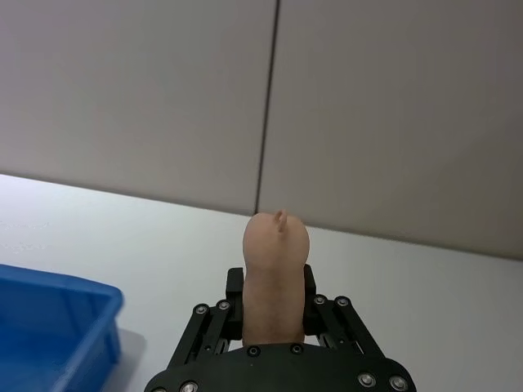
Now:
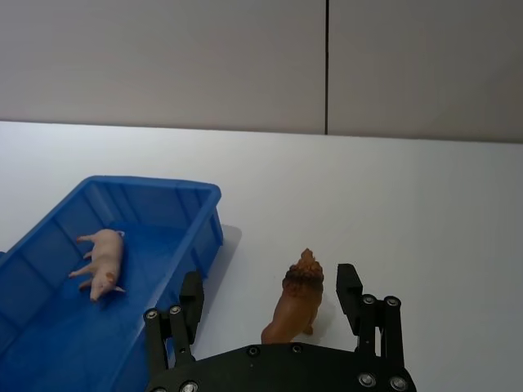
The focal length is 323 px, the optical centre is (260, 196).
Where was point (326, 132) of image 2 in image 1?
[256, 210]
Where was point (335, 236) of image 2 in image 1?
hidden
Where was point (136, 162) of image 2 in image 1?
[22, 228]
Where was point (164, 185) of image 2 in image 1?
[46, 284]
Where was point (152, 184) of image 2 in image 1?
[29, 280]
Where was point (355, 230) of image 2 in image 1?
hidden
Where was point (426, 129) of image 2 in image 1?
[355, 222]
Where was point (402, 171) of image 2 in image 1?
[332, 269]
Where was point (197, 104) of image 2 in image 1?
[114, 165]
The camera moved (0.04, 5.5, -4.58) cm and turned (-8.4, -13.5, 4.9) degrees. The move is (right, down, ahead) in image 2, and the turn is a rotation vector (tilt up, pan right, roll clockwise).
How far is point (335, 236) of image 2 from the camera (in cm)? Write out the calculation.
Same point in image 1: hidden, so can't triangulate
Depth by eye ≈ 35.7 cm
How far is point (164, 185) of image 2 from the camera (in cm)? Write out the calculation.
Same point in image 1: (46, 284)
Lens distortion: small
Corrected for the turn = (46, 284) rotated by (8.4, 13.5, -4.9) degrees = (152, 240)
Parallax in y = 240 - 185 = 55 px
Pixels from centre = 240 - 196 = 44 px
Depth = (focal length * move down - pixels from centre * move ahead) / parallax = (323 * 5.5 - 44 * (-4.58)) / 55 = (1776.5 - (-201.52)) / 55 = 1978.02 / 55 = 36.0 cm
